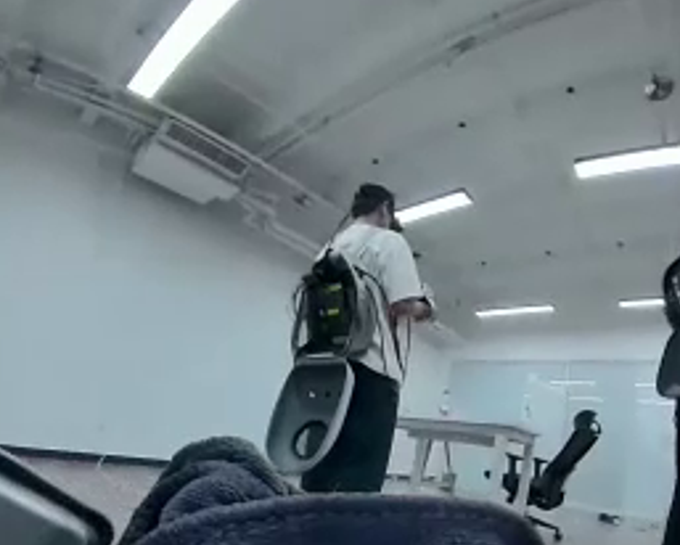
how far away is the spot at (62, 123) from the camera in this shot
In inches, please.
114.4 in
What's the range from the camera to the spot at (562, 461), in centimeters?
263.8 cm
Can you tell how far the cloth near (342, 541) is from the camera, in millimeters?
74 mm
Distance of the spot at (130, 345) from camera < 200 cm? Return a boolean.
False
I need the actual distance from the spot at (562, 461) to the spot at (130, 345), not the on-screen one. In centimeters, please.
349.3 cm
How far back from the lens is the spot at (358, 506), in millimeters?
77 mm
